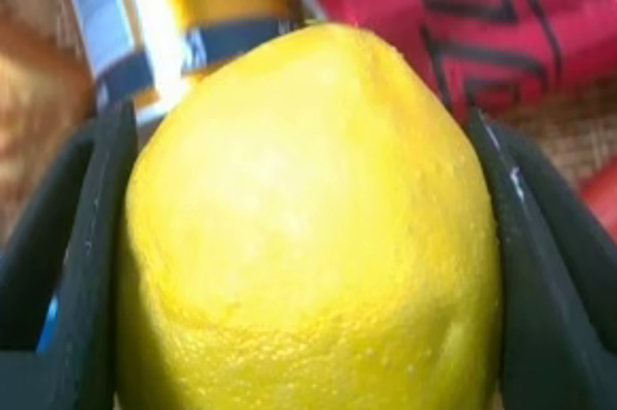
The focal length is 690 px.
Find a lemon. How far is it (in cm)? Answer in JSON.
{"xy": [307, 287], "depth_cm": 9.0}
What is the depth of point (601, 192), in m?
0.202
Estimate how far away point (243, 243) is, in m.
0.092
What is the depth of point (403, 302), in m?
0.091
